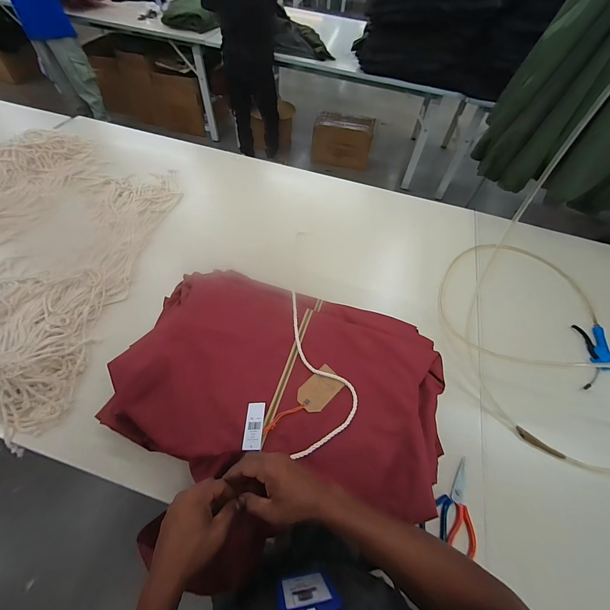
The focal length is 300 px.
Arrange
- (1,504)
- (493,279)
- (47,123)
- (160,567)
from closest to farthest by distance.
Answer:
(160,567)
(493,279)
(1,504)
(47,123)

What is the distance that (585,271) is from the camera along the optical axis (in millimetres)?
1048

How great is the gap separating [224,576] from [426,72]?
2526mm

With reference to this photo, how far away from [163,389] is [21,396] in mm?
360

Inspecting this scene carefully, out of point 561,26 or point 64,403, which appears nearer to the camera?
point 64,403

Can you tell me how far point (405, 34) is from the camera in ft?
5.821

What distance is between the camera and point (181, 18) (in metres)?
1.997

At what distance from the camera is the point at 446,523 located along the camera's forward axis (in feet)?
1.934

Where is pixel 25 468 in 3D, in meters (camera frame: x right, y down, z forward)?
(-1.185, 0.693, 1.263)

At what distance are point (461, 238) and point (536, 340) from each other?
423mm

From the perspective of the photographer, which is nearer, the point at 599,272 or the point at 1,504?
the point at 599,272

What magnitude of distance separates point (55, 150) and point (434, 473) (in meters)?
1.533

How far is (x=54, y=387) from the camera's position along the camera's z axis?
65.8 cm

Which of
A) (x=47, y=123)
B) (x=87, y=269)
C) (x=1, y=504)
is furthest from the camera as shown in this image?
(x=47, y=123)

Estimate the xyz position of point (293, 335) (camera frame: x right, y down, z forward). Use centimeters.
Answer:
(-2.5, 6.6, 64.0)

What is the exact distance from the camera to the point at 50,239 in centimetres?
90.2

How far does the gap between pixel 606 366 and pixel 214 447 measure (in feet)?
3.270

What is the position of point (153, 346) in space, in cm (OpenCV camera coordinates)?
(-29.8, 8.1, 58.5)

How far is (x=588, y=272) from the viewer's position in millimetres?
1042

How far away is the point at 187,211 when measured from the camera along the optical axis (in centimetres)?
102.9

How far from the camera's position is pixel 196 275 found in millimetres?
710

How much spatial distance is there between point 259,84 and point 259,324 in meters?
2.122

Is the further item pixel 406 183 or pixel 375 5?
pixel 406 183
